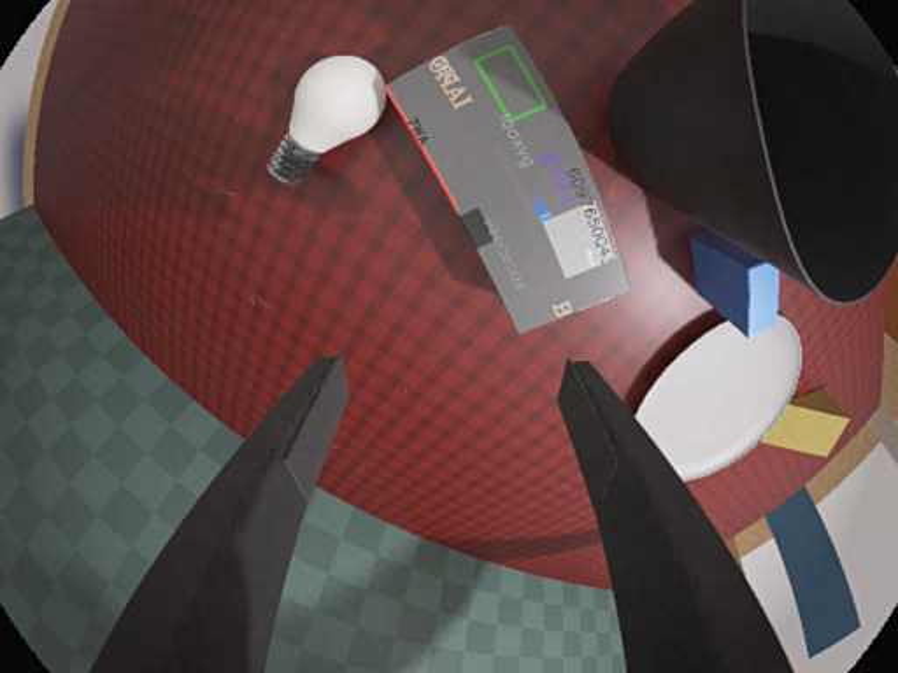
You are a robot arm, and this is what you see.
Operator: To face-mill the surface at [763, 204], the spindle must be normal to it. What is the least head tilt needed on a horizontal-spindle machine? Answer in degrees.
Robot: 0
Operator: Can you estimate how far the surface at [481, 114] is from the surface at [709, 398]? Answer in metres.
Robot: 0.286
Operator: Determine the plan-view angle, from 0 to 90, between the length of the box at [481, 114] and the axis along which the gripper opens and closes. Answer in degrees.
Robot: 61
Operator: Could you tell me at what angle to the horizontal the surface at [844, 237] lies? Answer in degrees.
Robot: 89
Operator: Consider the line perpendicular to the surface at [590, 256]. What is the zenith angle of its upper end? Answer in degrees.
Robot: 0
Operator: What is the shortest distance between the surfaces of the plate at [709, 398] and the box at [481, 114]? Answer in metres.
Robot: 0.090
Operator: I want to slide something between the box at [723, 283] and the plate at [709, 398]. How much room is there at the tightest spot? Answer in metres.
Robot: 0.023
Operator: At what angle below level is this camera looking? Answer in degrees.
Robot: 59
